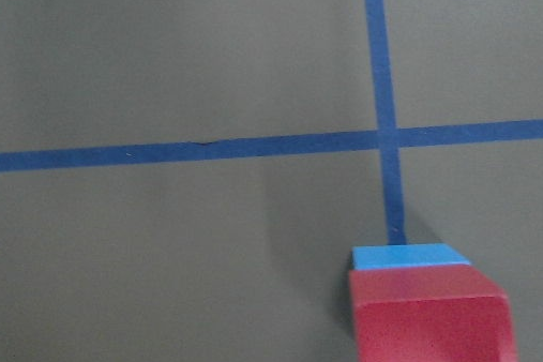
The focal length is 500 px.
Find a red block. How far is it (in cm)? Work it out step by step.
Location: (423, 319)
Endpoints: (355, 319), (510, 319)
Size in pixels = 510 - 355 = 155 px
Real size ~ 5.1 cm
Depth = focal length * real size / size in pixels = 500 * 5.1 / 155 = 16.5 cm
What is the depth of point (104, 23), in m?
0.27
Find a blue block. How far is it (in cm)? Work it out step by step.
Location: (423, 255)
Endpoints: (353, 258), (459, 254)
Size in pixels = sqrt((459 - 353)**2 + (258 - 254)**2) = 106 px
Real size ~ 4.8 cm
Depth = focal length * real size / size in pixels = 500 * 4.8 / 106 = 22.6 cm
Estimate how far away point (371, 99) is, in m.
0.26
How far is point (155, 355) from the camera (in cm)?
25.4
